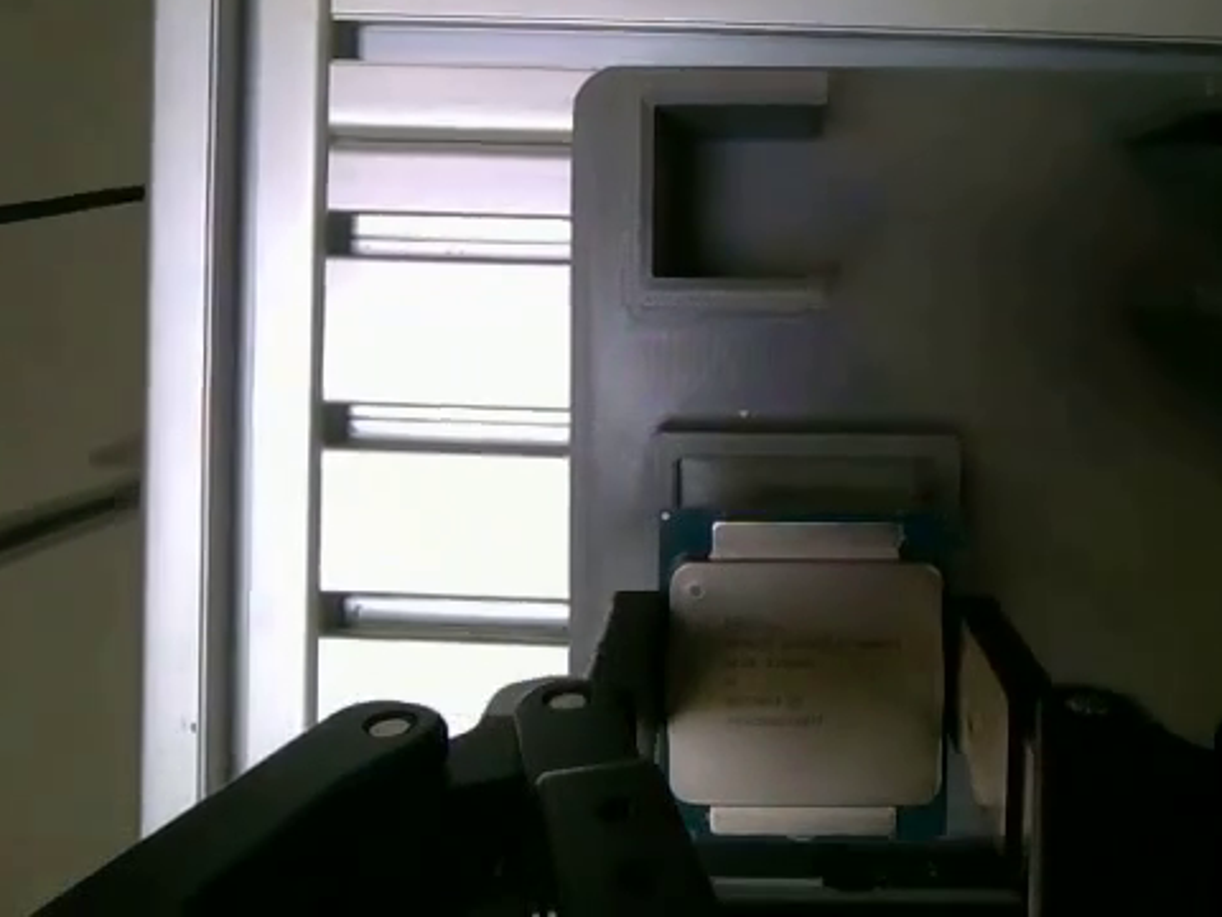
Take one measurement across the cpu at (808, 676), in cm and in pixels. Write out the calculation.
Real size: about 4.8 cm
Edges: (806, 833), (810, 522)
Size in pixels = sqrt((810 - 806)^2 + (833 - 522)^2) = 311 px
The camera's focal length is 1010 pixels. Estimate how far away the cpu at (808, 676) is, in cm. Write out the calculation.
Distance = focal length * real size / size in pixels = 1010 * 4.8 / 311 = 15.6 cm
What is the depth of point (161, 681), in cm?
20.9
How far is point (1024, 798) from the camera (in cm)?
11.3
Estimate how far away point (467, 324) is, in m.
0.208
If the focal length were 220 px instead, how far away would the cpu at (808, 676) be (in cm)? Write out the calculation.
Distance = focal length * real size / size in pixels = 220 * 4.8 / 311 = 3.4 cm
